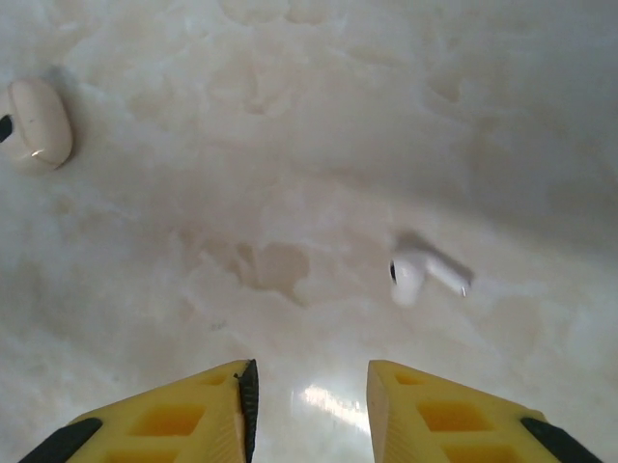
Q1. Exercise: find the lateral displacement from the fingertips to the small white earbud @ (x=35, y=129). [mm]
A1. left: 151 mm

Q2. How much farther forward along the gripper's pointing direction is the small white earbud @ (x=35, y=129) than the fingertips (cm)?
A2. approximately 14 cm

